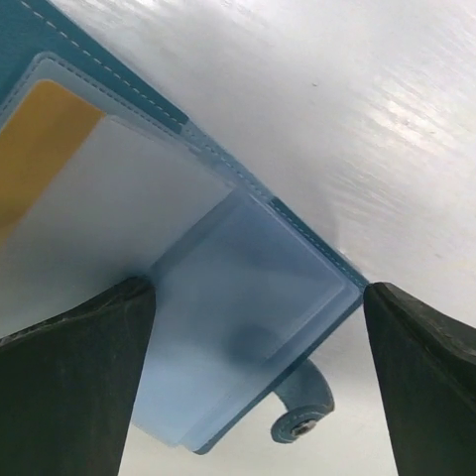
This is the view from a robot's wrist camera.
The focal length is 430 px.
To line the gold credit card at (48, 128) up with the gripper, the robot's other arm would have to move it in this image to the right.
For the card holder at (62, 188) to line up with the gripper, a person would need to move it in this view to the right.
